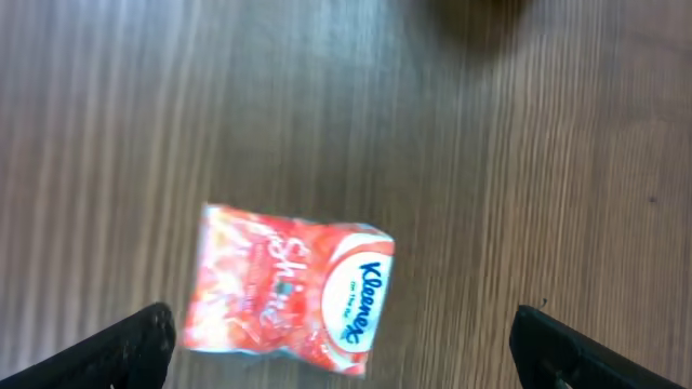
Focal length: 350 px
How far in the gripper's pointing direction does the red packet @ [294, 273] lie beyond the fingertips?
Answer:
2.9 centimeters
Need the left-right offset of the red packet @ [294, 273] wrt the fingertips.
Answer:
left by 1.7 centimeters
